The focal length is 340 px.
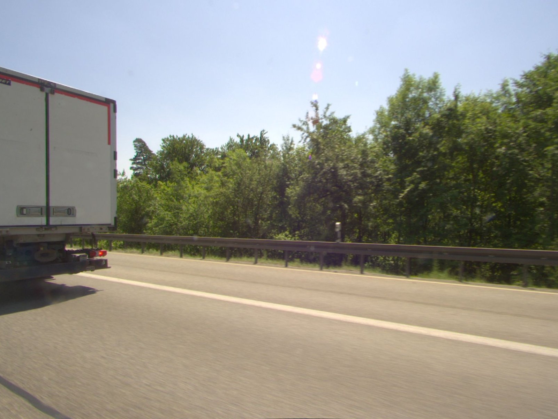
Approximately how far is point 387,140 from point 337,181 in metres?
3.17

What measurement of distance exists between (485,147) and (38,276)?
16.9m

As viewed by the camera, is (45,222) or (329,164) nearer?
(45,222)

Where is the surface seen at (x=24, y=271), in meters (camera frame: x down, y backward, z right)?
(1.00, -6.06, -4.28)

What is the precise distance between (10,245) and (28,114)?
229 centimetres

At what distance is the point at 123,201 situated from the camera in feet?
24.6

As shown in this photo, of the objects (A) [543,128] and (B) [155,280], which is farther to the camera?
(A) [543,128]

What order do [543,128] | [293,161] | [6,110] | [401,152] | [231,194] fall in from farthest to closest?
[231,194] > [293,161] > [401,152] > [543,128] > [6,110]

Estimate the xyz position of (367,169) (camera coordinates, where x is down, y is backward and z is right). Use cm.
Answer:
(-184, -1599, 422)

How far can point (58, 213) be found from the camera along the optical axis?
21.2 ft

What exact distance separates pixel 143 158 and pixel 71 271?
7204 centimetres

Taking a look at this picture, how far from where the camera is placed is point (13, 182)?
600cm

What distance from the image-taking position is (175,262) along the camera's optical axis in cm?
1185

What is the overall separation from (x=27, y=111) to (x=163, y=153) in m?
57.2

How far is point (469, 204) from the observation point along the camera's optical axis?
18209 millimetres

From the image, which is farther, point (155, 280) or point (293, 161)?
point (293, 161)

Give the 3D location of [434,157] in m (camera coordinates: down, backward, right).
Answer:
(-2.24, -14.94, 6.95)

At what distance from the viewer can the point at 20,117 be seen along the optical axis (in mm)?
6103

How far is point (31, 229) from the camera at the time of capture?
244 inches

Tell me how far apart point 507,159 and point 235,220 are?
14.9 metres

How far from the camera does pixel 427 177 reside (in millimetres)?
14877

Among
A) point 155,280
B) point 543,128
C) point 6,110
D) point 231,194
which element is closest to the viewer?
point 6,110

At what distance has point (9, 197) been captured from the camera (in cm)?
594
